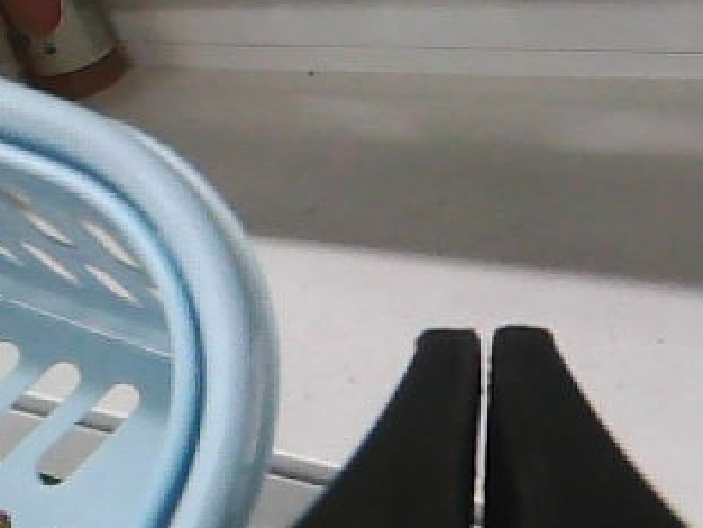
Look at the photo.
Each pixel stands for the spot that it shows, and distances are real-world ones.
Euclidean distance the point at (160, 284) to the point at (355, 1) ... 63 cm
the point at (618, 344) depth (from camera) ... 46 cm
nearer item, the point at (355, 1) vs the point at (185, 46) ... The point at (355, 1)
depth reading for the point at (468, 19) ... 71 cm
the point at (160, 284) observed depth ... 15 cm
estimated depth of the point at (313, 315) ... 55 cm
